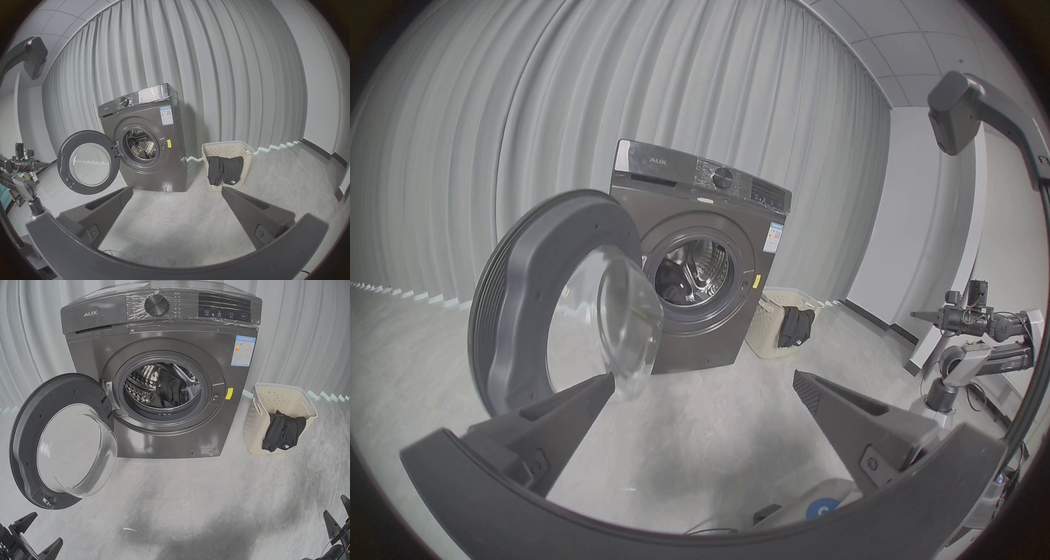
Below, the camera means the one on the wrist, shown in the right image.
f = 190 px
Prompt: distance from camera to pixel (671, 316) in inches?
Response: 26.0 in

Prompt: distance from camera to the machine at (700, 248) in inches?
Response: 35.8 in

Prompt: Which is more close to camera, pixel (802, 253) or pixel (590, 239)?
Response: pixel (590, 239)

